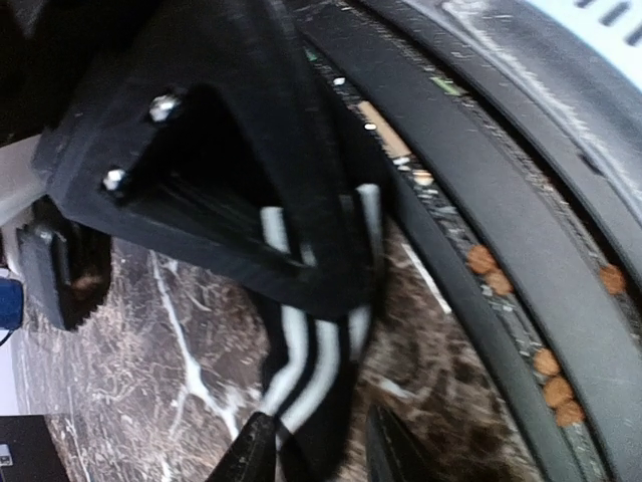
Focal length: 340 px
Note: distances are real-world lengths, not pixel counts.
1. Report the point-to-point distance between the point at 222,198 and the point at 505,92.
Measured in 3D, the distance from the point at 222,198 to the point at 505,92 is 3.6 inches.
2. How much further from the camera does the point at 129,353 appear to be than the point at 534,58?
The depth gap between the point at 534,58 and the farther point at 129,353 is 3.9 inches.
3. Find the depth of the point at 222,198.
The depth of the point at 222,198 is 3.3 inches.
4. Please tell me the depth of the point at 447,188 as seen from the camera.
The point at 447,188 lies at roughly 3.8 inches from the camera.
